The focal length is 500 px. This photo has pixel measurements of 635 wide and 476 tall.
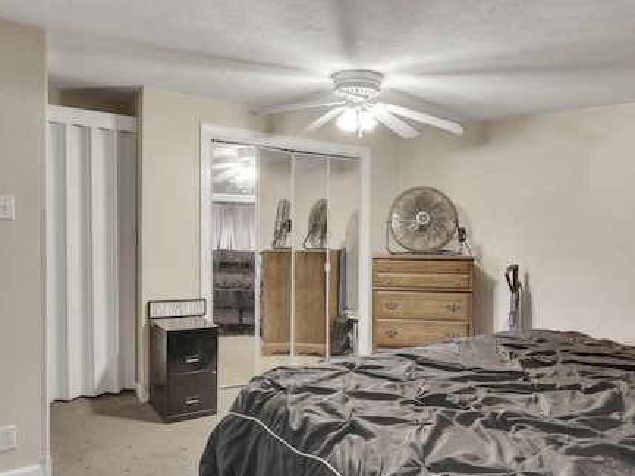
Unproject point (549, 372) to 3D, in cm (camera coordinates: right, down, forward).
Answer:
(88, 52, 194)

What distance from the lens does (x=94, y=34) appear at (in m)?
2.51

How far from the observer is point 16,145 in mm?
2358

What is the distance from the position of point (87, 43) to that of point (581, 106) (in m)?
3.34

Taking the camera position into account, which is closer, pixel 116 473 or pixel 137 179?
pixel 116 473

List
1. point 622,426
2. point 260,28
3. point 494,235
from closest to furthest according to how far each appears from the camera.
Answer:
1. point 622,426
2. point 260,28
3. point 494,235

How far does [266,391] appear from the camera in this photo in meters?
1.68

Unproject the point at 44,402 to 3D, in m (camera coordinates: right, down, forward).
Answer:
(-1.38, 0.83, 2.45)

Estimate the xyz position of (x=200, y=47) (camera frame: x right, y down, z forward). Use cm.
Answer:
(-63, -101, 266)

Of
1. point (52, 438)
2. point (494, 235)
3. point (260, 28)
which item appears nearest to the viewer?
point (260, 28)

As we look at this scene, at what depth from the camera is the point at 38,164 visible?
2.42 meters

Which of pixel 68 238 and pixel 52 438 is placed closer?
pixel 52 438

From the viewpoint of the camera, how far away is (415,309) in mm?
4074

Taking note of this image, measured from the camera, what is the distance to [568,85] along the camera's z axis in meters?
3.27

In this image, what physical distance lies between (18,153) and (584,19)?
8.79 ft

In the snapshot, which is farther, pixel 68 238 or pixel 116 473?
pixel 68 238

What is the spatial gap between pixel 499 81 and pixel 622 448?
249 centimetres

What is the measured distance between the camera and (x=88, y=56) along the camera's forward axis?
2.84 metres

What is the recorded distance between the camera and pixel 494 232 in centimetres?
433

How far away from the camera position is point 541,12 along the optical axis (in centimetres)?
223

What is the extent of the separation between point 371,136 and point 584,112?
171cm

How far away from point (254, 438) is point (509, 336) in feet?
5.14

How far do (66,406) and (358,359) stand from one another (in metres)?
2.44
